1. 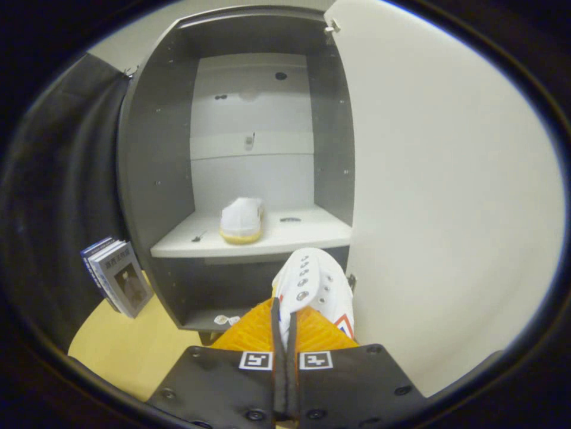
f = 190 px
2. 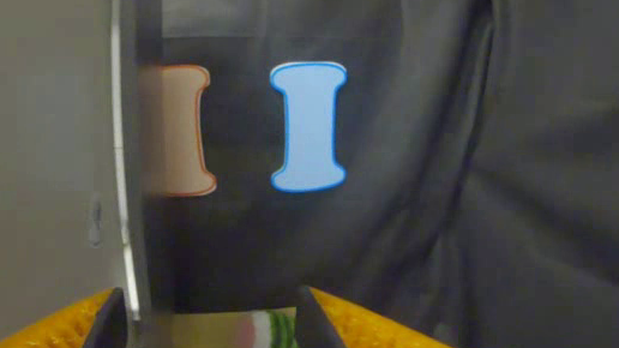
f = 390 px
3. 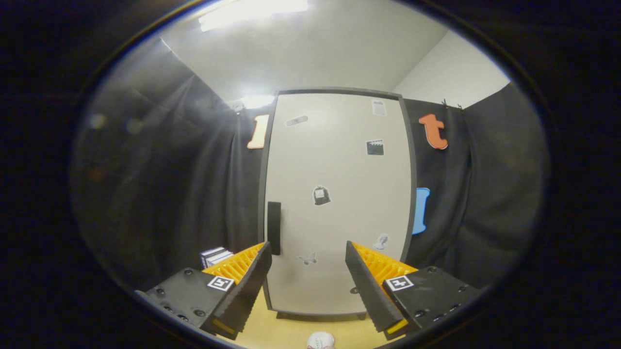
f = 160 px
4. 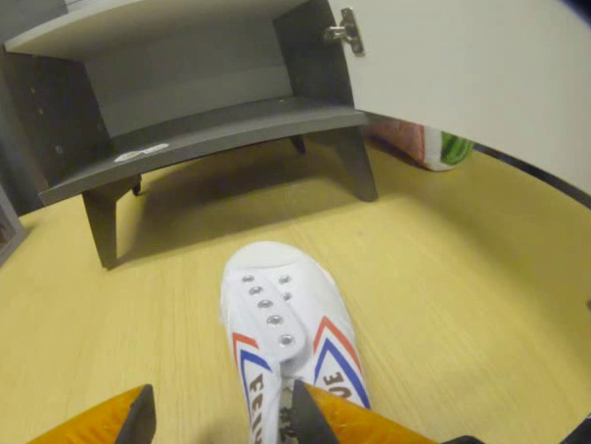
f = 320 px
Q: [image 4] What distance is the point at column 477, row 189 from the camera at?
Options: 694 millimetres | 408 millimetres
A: 408 millimetres
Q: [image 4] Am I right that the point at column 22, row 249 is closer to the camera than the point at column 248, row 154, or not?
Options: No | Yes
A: Yes
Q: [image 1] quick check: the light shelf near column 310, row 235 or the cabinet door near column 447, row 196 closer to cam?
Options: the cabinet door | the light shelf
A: the cabinet door
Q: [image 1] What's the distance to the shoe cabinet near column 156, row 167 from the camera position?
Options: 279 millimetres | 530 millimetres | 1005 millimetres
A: 279 millimetres
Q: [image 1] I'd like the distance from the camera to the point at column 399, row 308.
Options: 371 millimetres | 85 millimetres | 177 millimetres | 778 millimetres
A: 177 millimetres
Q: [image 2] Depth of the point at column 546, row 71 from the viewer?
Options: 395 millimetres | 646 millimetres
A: 646 millimetres
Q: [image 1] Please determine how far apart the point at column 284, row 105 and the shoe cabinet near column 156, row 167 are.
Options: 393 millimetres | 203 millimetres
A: 393 millimetres
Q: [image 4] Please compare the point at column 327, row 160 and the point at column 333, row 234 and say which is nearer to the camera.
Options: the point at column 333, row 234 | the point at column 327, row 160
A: the point at column 333, row 234
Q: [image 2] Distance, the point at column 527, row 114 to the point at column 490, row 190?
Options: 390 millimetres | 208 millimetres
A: 208 millimetres
